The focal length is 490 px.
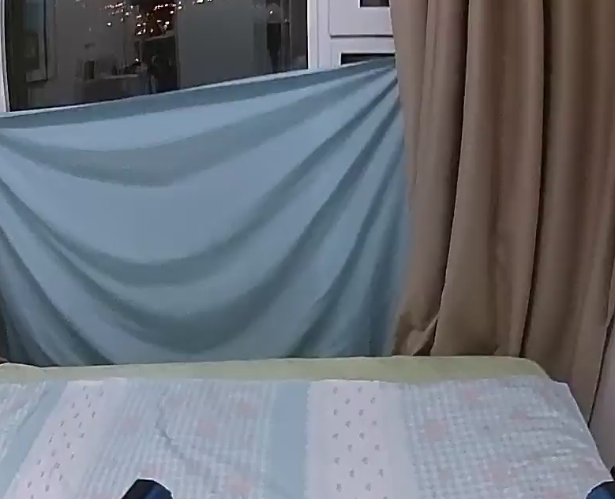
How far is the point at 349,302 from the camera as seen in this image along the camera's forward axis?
1204 millimetres

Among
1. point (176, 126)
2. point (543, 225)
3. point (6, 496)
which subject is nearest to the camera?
point (6, 496)

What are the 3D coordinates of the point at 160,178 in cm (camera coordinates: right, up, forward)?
(-34.7, 17.6, 110.8)

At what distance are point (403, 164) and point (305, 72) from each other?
0.298 metres

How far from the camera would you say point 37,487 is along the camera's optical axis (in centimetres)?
70.6

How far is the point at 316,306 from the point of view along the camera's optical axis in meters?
1.213

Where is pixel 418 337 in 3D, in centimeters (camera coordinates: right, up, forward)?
(24.4, -19.0, 103.3)

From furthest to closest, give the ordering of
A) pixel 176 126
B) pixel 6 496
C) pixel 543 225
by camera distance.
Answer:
1. pixel 176 126
2. pixel 543 225
3. pixel 6 496

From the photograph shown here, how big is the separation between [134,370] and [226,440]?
0.337m

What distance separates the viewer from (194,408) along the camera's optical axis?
0.895m

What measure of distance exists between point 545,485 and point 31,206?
1.320 meters

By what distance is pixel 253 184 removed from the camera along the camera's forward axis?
110.6 cm

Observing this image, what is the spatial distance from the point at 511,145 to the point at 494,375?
47.2 centimetres

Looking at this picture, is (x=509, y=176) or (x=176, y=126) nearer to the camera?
(x=509, y=176)

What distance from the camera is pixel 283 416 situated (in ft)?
2.817

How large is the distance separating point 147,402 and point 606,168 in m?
1.023

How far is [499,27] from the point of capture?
722 mm

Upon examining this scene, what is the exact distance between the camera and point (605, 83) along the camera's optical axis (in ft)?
2.414

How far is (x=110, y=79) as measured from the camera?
105.8 centimetres

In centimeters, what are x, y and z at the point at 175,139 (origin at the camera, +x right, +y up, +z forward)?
(-30.4, 26.0, 107.2)

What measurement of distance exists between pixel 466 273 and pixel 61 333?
1112 mm

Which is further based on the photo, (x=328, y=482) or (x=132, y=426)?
(x=132, y=426)

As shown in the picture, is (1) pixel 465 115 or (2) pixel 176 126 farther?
(2) pixel 176 126
